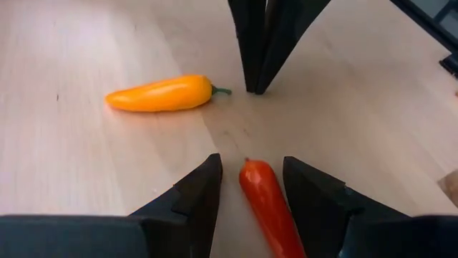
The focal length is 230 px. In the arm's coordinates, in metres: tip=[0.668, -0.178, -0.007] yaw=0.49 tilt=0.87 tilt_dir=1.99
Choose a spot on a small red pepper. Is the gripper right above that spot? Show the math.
Small red pepper: pixel (268, 208)
Spot straight below the gripper: (252, 171)
Offset right in the picture ≈ 0.005 m
Offset up in the picture ≈ -0.018 m
Picture right, in the arm's axes = (cos(yaw), sin(yaw)) = (cos(0.49), sin(0.49)) = (0.882, 0.471)
Picture up, in the arm's axes = (-sin(yaw), cos(yaw)) = (-0.471, 0.882)
Move = offset right · picture right + offset up · picture up = 0.005 · (0.882, 0.471) + (-0.018) · (-0.471, 0.882) = (0.013, -0.014) m
New position = tip + move = (0.668, -0.178) + (0.013, -0.014) = (0.681, -0.192) m
Length of the move = √(0.013² + (-0.014)²) = 0.019 m
Lined up (within 0.02 m)? 0.019 < 0.02, so yes
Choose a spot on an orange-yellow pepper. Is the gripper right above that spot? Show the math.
Orange-yellow pepper: pixel (161, 94)
Spot straight below the gripper: (252, 171)
Offset right in the picture ≈ -0.046 m
Offset up in the picture ≈ 0.033 m
Picture right, in the arm's axes = (cos(yaw), sin(yaw)) = (cos(0.49), sin(0.49)) = (0.882, 0.471)
Picture up, in the arm's axes = (-sin(yaw), cos(yaw)) = (-0.471, 0.882)
Move = offset right · picture right + offset up · picture up = -0.046 · (0.882, 0.471) + 0.033 · (-0.471, 0.882) = (-0.056, 0.007) m
New position = tip + move = (0.668, -0.178) + (-0.056, 0.007) = (0.612, -0.171) m
Length of the move = √((-0.056)² + 0.007²) = 0.056 m
Lined up (within 0.02 m)? 0.056 ≥ 0.02, so no
